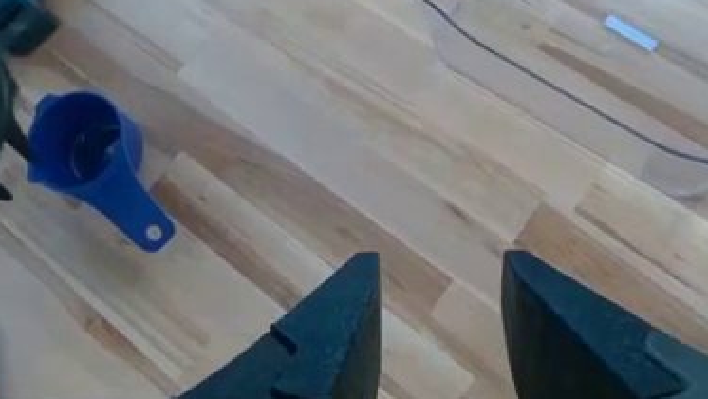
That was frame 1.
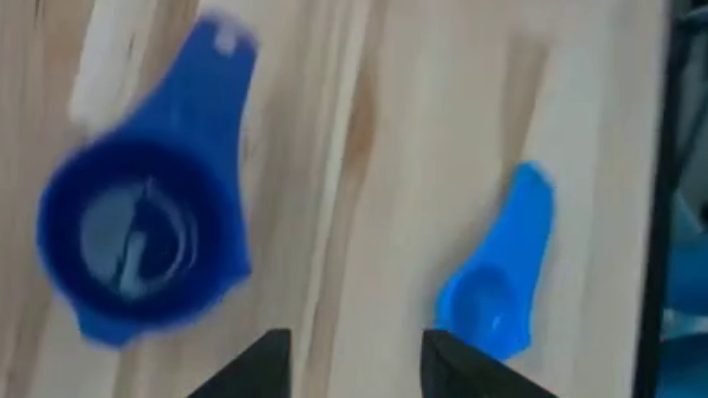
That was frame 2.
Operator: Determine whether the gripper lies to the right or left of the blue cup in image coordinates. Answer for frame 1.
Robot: right
